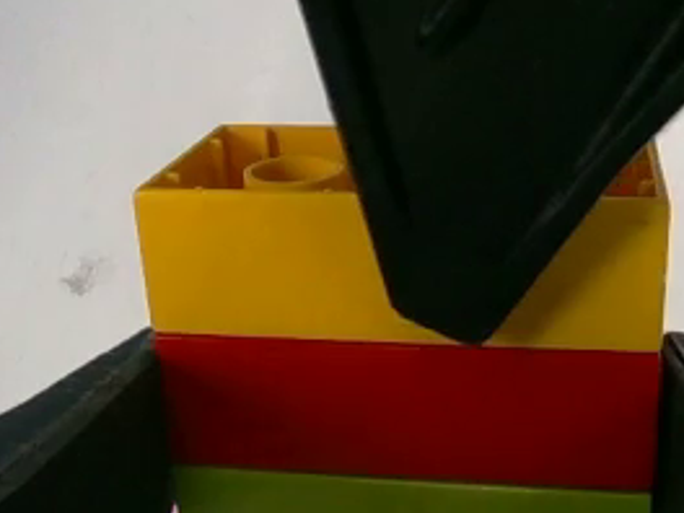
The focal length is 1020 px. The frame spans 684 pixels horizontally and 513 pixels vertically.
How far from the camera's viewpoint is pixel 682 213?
32.7 cm

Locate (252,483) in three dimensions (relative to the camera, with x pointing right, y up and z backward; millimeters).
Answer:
(-11, -29, -133)

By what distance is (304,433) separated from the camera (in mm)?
129

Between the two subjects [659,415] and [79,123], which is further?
[79,123]

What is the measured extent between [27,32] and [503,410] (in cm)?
39.0

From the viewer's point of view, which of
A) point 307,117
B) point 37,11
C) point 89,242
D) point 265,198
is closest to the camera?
point 265,198

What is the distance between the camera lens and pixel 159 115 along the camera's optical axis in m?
0.420

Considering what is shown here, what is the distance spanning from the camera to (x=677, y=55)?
0.295ft

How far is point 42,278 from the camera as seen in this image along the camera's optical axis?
1.401ft

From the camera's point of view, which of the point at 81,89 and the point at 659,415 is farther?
the point at 81,89

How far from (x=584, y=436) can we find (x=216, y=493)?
4.9 cm

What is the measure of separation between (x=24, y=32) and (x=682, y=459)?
407 millimetres

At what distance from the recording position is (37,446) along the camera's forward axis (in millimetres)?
103

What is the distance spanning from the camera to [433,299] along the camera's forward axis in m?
0.109

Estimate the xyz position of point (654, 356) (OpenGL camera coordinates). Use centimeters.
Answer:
(3.6, -1.2, -11.5)

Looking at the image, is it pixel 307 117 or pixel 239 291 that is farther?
pixel 307 117

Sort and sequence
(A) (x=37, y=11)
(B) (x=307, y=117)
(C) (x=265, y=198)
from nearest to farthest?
(C) (x=265, y=198) → (B) (x=307, y=117) → (A) (x=37, y=11)

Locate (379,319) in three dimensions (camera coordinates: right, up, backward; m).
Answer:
(0.005, -0.008, -0.121)

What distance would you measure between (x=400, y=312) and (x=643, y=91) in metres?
0.035

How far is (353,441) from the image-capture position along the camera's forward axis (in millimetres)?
128

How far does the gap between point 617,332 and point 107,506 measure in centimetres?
6.2

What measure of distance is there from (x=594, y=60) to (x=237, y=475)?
72 mm

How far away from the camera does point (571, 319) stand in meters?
0.115
